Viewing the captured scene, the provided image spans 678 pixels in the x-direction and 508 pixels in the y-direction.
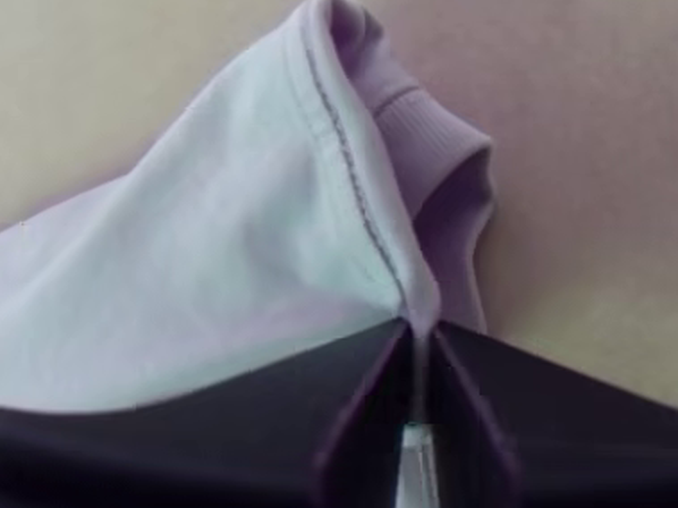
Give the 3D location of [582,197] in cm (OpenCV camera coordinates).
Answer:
(5.3, -1.2, 12.6)

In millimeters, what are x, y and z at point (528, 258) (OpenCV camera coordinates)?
(41, 1, 129)

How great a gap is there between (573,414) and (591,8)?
0.111 m

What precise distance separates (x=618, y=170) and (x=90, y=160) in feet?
0.516

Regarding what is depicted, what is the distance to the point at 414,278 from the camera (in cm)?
10.7

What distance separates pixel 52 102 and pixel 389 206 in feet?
0.509

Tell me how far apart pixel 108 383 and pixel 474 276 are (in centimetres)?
10.1

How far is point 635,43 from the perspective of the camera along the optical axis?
0.412 feet

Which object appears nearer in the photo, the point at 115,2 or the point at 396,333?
the point at 396,333

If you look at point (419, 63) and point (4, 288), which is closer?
point (419, 63)

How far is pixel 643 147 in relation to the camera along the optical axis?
0.400 ft

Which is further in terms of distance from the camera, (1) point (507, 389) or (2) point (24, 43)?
(2) point (24, 43)

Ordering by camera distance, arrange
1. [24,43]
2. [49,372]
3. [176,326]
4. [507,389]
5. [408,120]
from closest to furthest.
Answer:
[507,389], [408,120], [176,326], [49,372], [24,43]

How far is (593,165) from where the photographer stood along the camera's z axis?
126 millimetres

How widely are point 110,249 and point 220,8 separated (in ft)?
0.267

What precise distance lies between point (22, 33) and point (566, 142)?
219 millimetres

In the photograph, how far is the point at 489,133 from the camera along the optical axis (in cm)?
13.7

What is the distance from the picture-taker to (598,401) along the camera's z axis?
62mm

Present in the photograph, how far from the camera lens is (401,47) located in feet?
0.492

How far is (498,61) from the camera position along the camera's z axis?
0.456ft

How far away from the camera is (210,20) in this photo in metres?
0.178

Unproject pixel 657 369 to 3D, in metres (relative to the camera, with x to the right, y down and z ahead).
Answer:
(0.065, 0.026, 0.114)

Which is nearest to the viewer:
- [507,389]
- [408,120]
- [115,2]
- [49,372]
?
[507,389]
